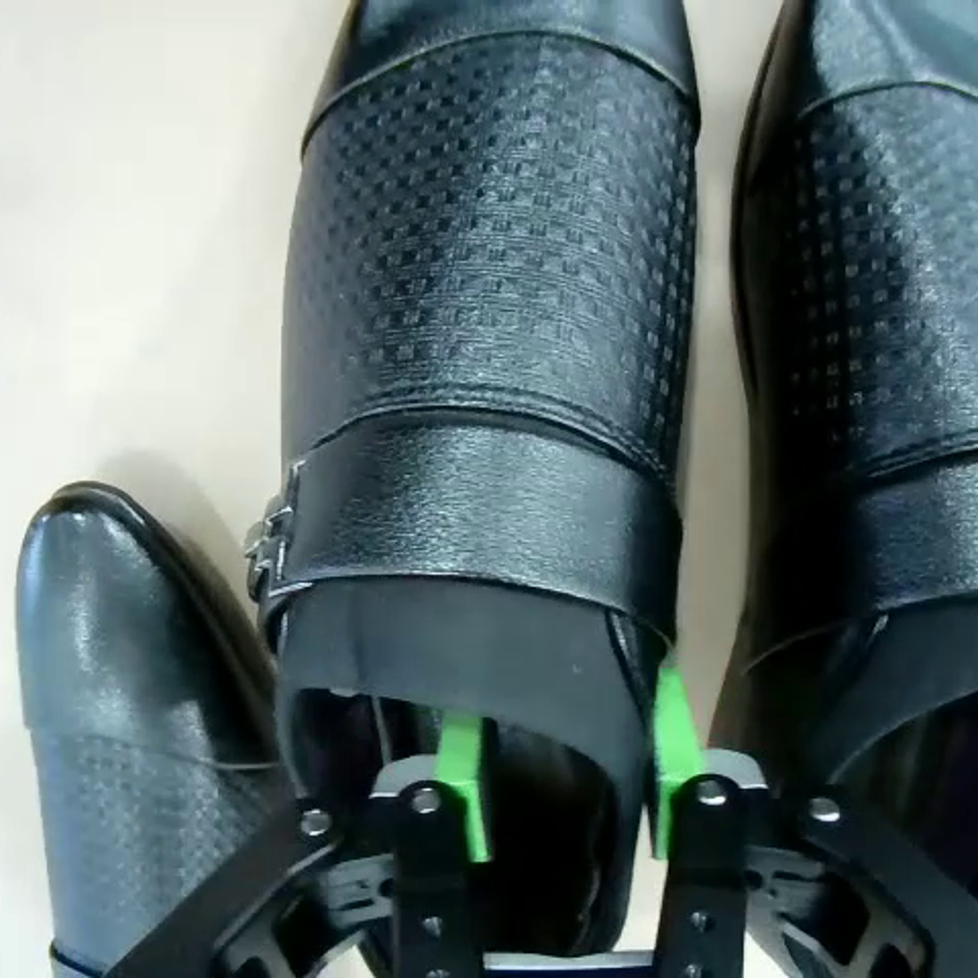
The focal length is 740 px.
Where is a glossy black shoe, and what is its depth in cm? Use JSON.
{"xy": [467, 551], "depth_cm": 10.1}
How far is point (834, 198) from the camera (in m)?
0.129
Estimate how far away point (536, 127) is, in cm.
11.7
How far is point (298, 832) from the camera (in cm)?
9.2
